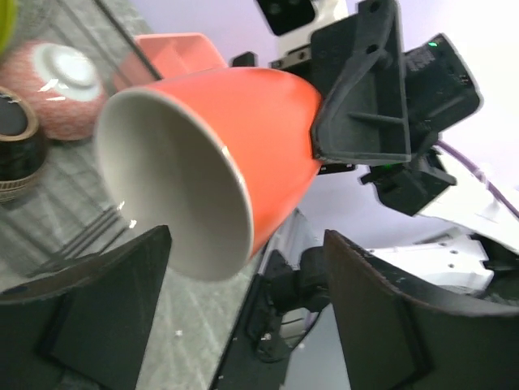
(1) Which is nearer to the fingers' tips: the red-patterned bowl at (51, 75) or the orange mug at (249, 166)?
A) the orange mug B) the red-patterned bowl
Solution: A) the orange mug
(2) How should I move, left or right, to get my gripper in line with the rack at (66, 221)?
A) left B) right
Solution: A) left
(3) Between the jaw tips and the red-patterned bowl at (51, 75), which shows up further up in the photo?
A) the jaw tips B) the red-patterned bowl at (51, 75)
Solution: B) the red-patterned bowl at (51, 75)
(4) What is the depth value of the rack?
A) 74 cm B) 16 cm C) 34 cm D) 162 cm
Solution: C) 34 cm
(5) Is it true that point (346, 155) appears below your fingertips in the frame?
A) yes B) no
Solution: B) no
